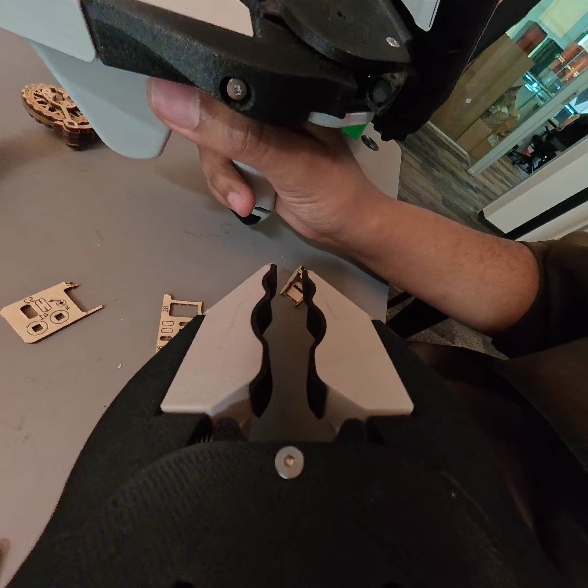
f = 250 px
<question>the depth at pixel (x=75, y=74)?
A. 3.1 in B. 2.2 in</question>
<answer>A</answer>
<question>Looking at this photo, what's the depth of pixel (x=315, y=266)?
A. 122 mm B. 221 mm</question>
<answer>B</answer>
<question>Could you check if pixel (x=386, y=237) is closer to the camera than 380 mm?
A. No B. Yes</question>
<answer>B</answer>
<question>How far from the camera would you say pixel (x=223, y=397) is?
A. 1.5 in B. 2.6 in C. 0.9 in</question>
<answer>B</answer>
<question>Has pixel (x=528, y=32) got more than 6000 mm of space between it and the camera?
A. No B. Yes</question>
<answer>A</answer>
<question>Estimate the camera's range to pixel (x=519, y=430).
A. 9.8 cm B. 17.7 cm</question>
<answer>B</answer>
